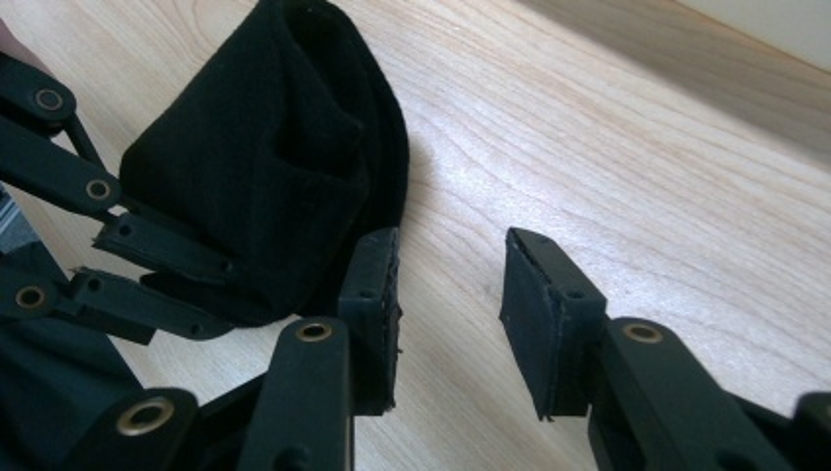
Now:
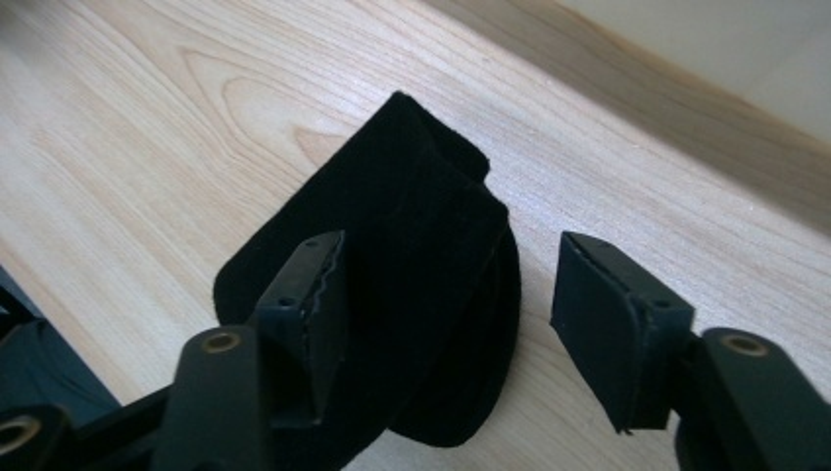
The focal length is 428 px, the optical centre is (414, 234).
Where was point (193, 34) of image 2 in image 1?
out of view
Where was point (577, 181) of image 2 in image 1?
[494, 69]
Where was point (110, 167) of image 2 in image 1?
[89, 74]
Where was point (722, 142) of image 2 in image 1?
[630, 30]
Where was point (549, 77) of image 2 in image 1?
out of view
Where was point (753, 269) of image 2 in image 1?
[652, 144]
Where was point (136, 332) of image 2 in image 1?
hidden
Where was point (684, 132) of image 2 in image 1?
[596, 23]
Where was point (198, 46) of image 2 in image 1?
out of view
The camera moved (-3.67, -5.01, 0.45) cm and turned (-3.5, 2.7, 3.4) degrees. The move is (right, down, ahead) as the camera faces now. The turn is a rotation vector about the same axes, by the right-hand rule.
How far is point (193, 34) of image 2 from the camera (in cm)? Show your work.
Same point in image 1: out of view, so can't triangulate
Depth ~ 18.7 cm
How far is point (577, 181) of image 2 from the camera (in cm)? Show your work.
Same point in image 1: (494, 69)
Lens distortion: small
With the camera's turn undone = (494, 69) rotated by (3.5, -2.7, -3.4) degrees = (464, 36)
Parallax in y = 36 - 181 = -145 px
Pixels from centre = 36 - 234 = -198 px
Depth = (focal length * move down - pixels from centre * move ahead) / parallax = (428 * (-5.01) - (-198) * 0.45) / (-145) = (-2144.28 - (-89.1)) / (-145) = -2055.18 / (-145) = 14.2 cm
